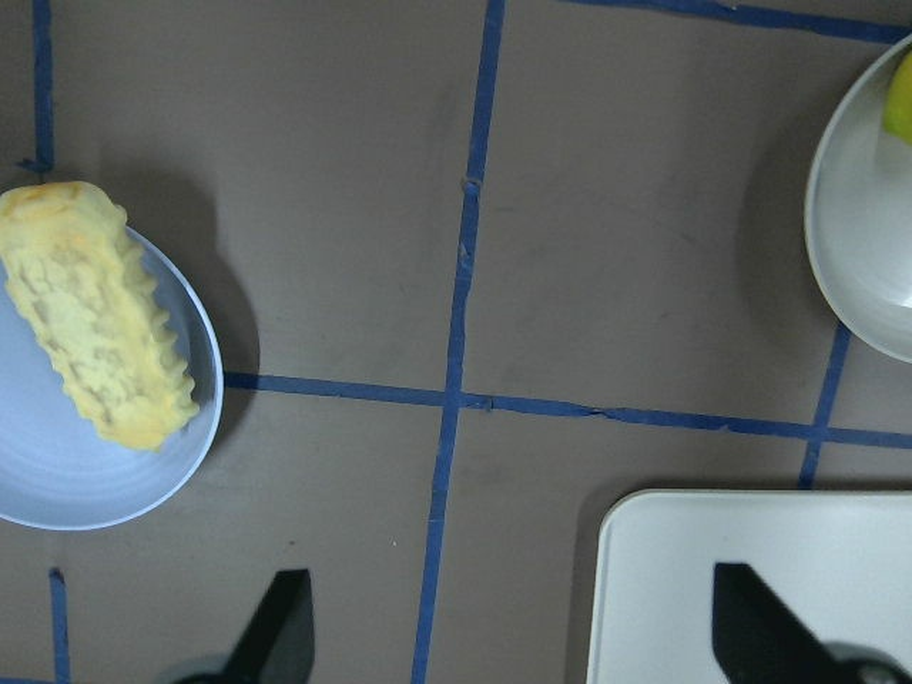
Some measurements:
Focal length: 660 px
Looking at the image, how far left or right of the fingertips is the plate at (71, 486), in cm? No need to be exact. Format: JSON Count right as positive. Answer: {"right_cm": -25}
Along the gripper's forward direction, how far do the fingertips have left to the plate at (71, 486), in cm? No need to be exact. Format: JSON Answer: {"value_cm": 25}
